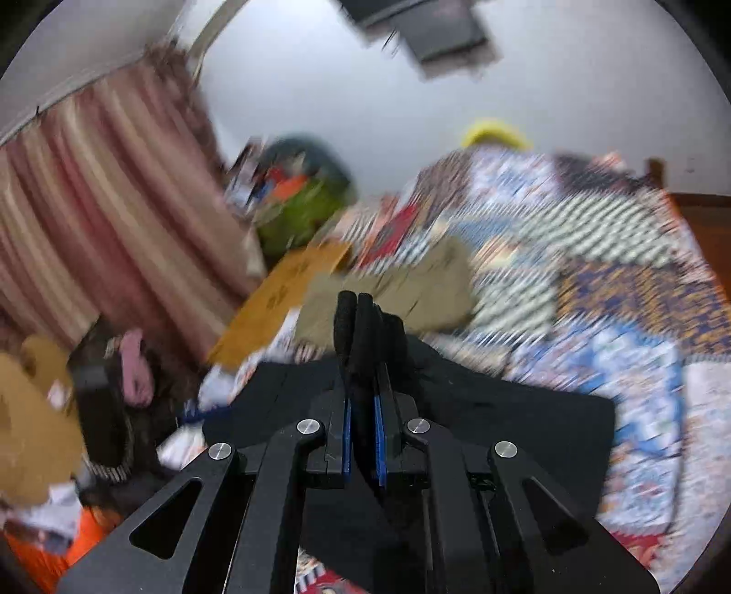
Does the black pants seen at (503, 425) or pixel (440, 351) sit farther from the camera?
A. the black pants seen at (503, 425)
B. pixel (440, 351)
B
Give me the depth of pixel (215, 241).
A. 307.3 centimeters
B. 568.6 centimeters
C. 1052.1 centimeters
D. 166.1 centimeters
D
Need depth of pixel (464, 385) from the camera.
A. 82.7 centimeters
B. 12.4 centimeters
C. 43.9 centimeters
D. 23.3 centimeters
D
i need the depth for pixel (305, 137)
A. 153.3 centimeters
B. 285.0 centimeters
A
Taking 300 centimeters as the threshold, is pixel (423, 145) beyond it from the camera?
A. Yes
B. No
B
